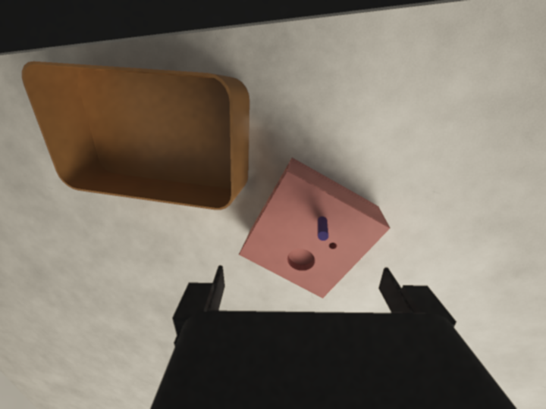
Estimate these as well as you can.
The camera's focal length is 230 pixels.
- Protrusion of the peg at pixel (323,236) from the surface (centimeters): 2
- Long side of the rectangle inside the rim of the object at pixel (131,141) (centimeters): 15
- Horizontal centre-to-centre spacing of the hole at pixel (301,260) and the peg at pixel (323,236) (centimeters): 4
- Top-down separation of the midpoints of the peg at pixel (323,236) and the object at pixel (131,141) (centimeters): 15
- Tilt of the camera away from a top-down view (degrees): 28
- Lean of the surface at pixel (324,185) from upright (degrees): 0
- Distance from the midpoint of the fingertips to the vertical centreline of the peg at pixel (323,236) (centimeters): 2
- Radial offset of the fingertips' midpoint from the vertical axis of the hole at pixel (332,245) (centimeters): 2
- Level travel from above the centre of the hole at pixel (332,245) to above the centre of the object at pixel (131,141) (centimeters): 17
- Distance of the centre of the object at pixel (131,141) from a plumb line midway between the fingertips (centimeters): 15
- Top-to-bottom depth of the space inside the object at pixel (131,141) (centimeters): 4
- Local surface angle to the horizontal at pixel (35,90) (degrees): 90
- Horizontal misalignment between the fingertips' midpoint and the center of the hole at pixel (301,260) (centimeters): 2
